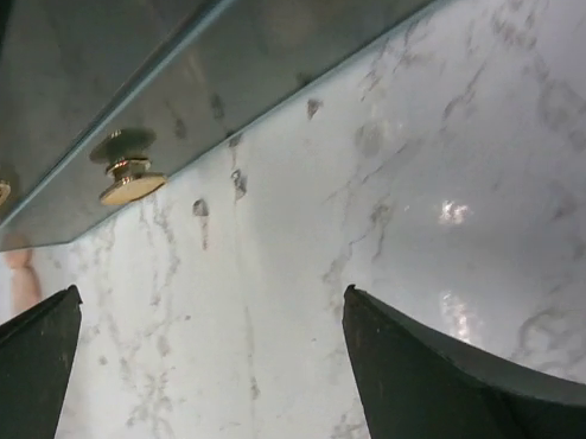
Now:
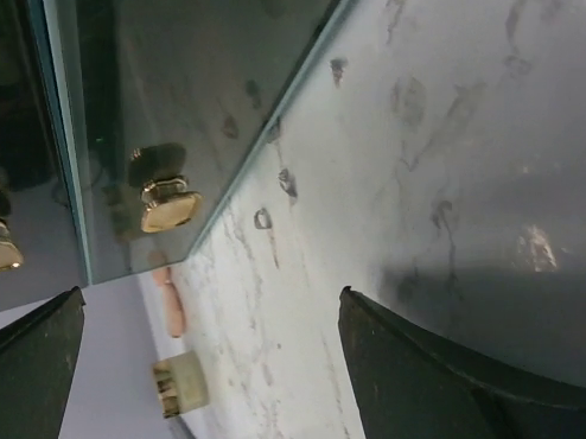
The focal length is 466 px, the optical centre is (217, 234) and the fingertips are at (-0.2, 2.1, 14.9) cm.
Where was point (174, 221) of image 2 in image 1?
[133, 196]
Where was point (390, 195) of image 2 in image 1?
[341, 198]
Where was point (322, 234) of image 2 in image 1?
[266, 223]
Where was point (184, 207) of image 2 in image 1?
[148, 185]
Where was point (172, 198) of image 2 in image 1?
[145, 176]
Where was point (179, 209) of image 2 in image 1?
[144, 186]
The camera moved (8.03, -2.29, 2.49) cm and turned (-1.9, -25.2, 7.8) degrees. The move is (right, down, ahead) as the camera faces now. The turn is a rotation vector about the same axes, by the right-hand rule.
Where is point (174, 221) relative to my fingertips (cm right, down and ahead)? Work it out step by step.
In image 1: (133, 196)
Lens distortion: small
Corrected for the turn = (133, 196) rotated by (1.9, 25.2, -7.8) degrees = (335, 177)
Shift in x = 335 - 174 = 161 px
Pixels from centre = 335 - 217 = 118 px
Depth = (focal length · move right - pixels from centre · move ahead) / shift = (466 · 8.03 - 118 · 2.49) / 161 = (3741.98 - 293.82) / 161 = 3448.16 / 161 = 21.4 cm
Right of the camera = (x - centre x) · depth / focal length = (174 - 217) · 21.4 / 466 = -2.0 cm
Down from the camera = (y - centre y) · depth / focal length = (221 - 234) · 21.4 / 466 = -0.6 cm
Offset = (right, down, depth) - fingertips = (-2.0, -0.6, 21.4) - (-0.2, 2.1, 14.9) = (-1.8, -2.7, 6.5) cm
Between the fingers? no
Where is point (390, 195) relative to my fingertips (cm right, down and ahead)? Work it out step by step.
In image 1: (341, 198)
Lens distortion: small
Corrected for the turn = (341, 198) rotated by (1.9, 25.2, -7.8) degrees = (600, 133)
Shift in x = 600 - 390 = 210 px
Pixels from centre = 600 - 217 = 383 px
Depth = (focal length · move right - pixels from centre · move ahead) / shift = (466 · 8.03 - 383 · 2.49) / 210 = (3741.98 - 953.67) / 210 = 2788.31 / 210 = 13.3 cm
Right of the camera = (x - centre x) · depth / focal length = (390 - 217) · 13.3 / 466 = 4.9 cm
Down from the camera = (y - centre y) · depth / focal length = (195 - 234) · 13.3 / 466 = -1.1 cm
Offset = (right, down, depth) - fingertips = (4.9, -1.1, 13.3) - (-0.2, 2.1, 14.9) = (5.1, -3.2, -1.6) cm
Between the fingers? no
